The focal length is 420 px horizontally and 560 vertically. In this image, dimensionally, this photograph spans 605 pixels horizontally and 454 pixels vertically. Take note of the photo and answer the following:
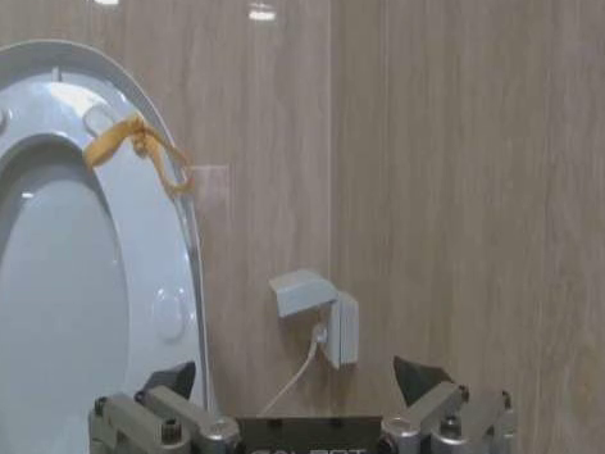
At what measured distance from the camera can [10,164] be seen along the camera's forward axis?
49.9 centimetres

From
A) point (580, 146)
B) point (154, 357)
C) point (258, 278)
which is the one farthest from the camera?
point (258, 278)

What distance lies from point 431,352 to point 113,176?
0.445 m

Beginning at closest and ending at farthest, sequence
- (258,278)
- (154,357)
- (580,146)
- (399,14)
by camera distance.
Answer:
1. (580,146)
2. (154,357)
3. (399,14)
4. (258,278)

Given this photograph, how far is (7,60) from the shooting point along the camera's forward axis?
532 millimetres

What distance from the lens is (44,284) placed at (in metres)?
0.511

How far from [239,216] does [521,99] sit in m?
0.536

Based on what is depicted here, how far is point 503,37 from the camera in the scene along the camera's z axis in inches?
17.62

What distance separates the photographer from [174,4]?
0.817 meters

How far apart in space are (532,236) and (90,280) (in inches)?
20.13

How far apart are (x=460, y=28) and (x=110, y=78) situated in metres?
0.454

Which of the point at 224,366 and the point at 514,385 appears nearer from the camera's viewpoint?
the point at 514,385

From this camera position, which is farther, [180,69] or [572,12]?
[180,69]

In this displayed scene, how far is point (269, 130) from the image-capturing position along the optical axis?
856 millimetres

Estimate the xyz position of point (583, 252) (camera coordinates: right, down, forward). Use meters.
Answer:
(0.232, 0.016, 0.355)

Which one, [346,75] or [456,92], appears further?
[346,75]

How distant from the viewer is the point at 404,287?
630 millimetres

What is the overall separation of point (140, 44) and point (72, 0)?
133mm

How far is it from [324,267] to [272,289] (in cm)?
14.6

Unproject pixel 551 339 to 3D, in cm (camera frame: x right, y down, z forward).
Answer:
(22.3, 7.6, 38.2)

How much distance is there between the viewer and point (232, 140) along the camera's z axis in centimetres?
83.4

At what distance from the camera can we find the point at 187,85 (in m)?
0.816

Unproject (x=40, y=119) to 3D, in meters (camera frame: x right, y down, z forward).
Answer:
(-0.330, -0.101, 0.507)
